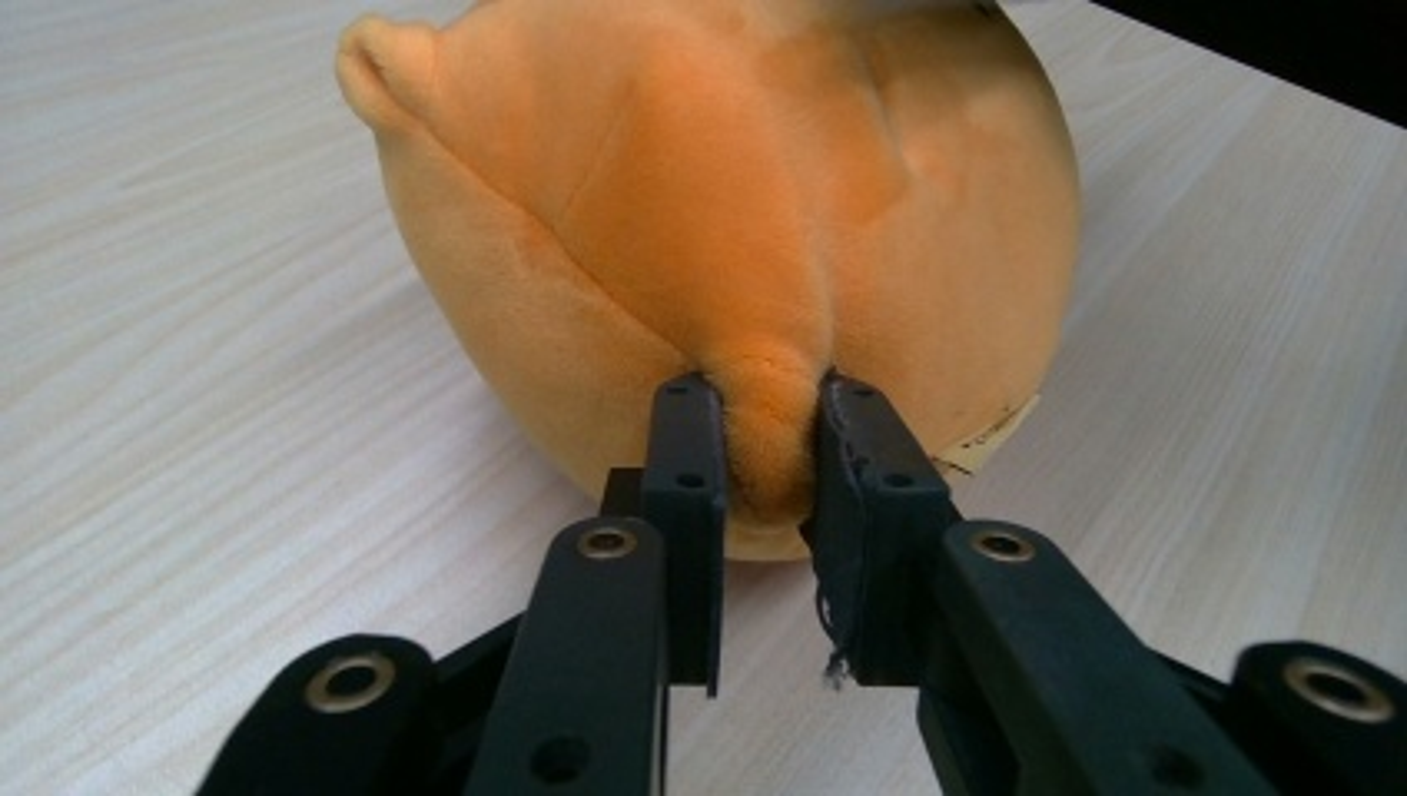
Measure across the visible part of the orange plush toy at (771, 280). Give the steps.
Physical span: about 11.6 cm
Opposite edges: (426, 280), (1066, 280)
Apparent span = 1066 - 426 = 640 px
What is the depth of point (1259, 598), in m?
0.173
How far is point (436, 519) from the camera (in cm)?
16.5
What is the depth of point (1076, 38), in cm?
35.3
